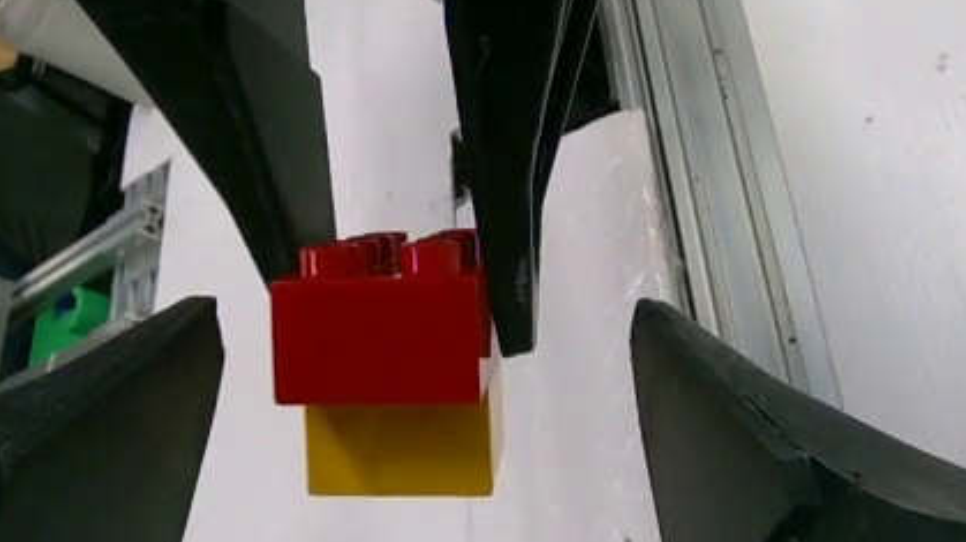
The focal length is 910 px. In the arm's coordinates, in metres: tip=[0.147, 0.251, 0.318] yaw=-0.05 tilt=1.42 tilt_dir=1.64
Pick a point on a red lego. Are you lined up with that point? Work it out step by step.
Red lego: pixel (383, 324)
Spot straight below the gripper: (422, 319)
Offset right in the picture: about 0.003 m
Offset up in the picture: about -0.006 m
Picture right, in the arm's axes = (cos(yaw), sin(yaw)) = (cos(-0.05), sin(-0.05)) = (0.999, -0.050)
Picture up, in the arm's axes = (-sin(yaw), cos(yaw)) = (0.050, 0.999)
Move = offset right * picture right + offset up * picture up = 0.003 * (0.999, -0.050) + (-0.006) * (0.050, 0.999) = (0.003, -0.006) m
Goal = tip + move = (0.147, 0.251) + (0.003, -0.006) = (0.150, 0.245) m
Distance to move = sqrt(0.003^2 + (-0.006)^2) = 0.007 m
Lined up (within 0.02 m)? 0.007 < 0.02, so yes
